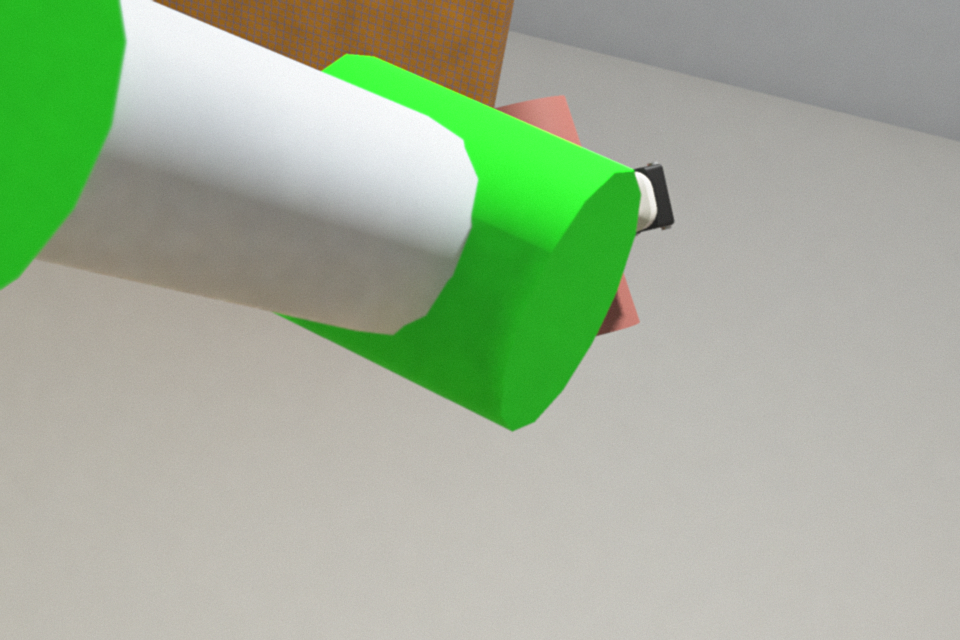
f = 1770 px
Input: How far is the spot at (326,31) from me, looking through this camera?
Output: 2.35 m
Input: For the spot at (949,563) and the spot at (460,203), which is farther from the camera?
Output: The spot at (949,563)
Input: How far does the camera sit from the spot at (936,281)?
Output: 2.76 m
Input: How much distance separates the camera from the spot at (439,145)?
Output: 0.49 m
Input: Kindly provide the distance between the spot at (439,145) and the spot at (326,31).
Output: 1.91 m
